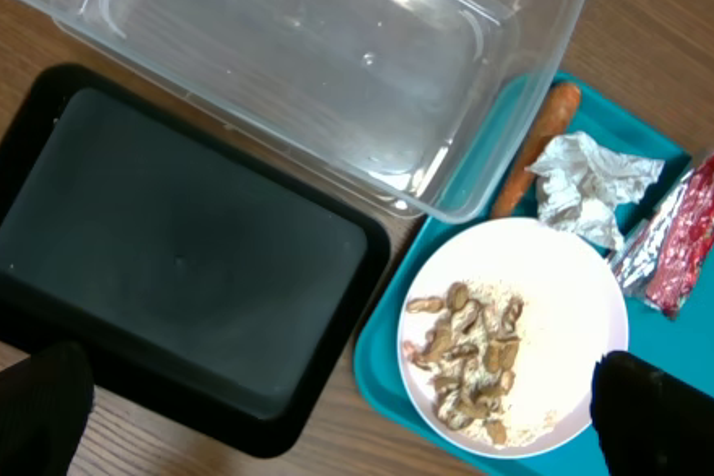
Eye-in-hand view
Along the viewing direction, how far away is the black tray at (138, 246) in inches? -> 15.3
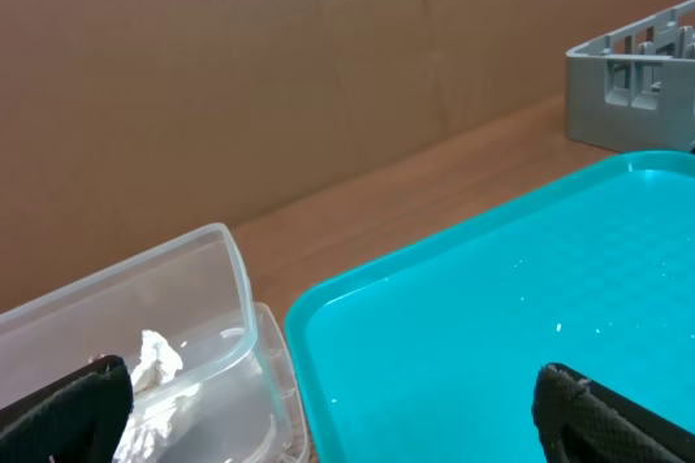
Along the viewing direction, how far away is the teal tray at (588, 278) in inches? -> 12.7
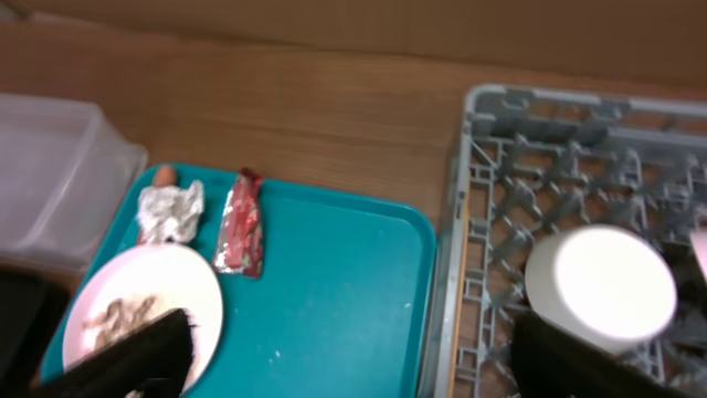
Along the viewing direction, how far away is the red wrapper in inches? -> 16.1
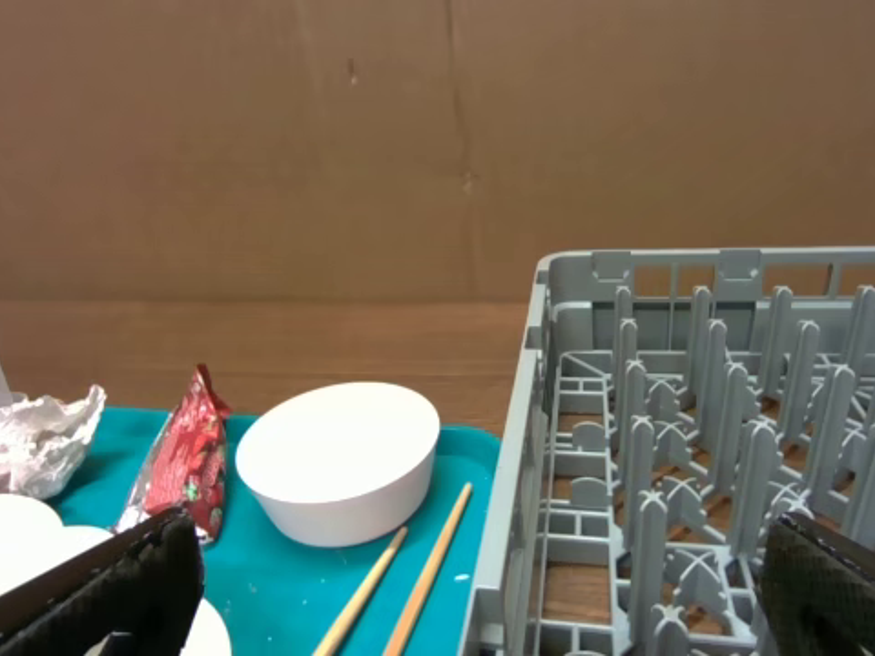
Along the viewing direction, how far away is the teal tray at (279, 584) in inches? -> 12.3
